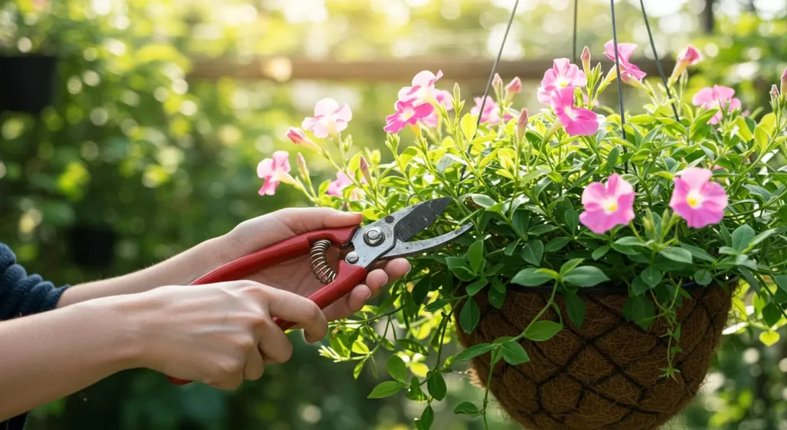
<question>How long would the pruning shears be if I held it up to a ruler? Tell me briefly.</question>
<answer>Roughly 19.4 centimetres.</answer>
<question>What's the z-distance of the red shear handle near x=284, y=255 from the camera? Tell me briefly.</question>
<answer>Depth: 84.7 centimetres.</answer>
